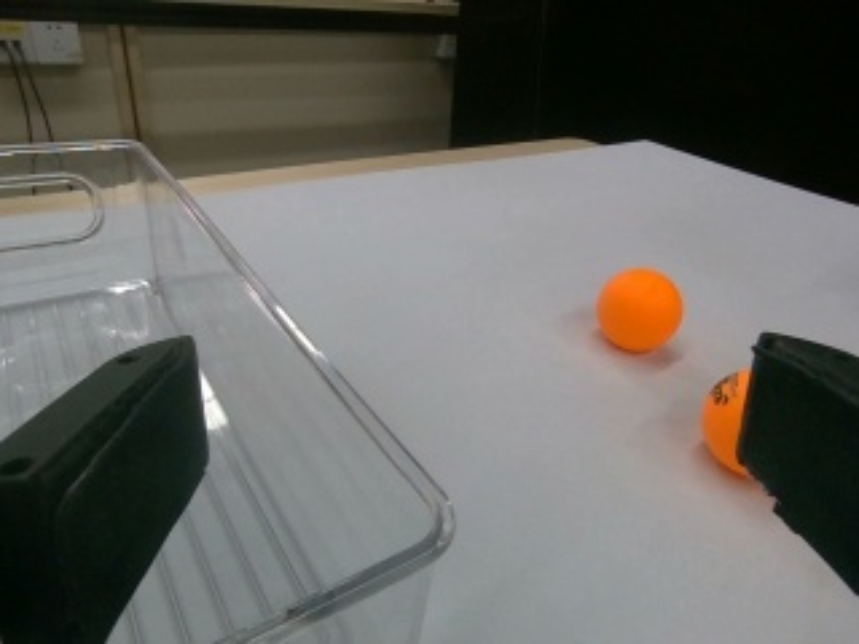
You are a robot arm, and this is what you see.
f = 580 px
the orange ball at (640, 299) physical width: 1.5 inches
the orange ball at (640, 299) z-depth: 10.6 inches
